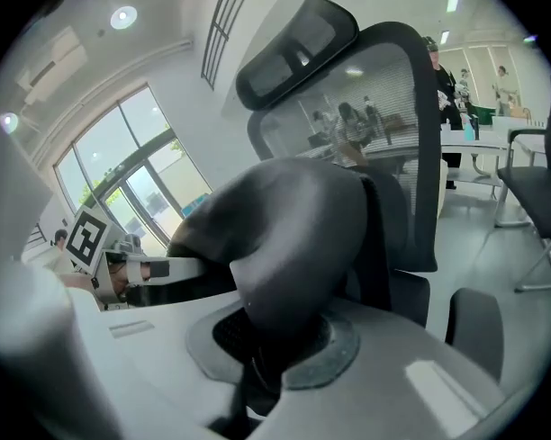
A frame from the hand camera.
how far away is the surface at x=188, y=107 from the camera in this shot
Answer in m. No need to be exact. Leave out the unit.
2.5
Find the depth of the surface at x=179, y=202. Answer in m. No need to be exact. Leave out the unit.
3.2
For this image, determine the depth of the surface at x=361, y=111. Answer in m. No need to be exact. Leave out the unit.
0.2
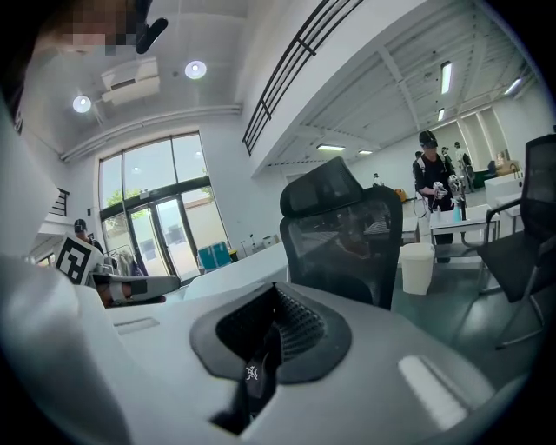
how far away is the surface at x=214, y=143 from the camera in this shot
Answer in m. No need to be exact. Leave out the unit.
3.7
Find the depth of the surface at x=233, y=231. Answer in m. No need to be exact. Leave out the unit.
3.7
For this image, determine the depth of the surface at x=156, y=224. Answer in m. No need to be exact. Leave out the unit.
3.1
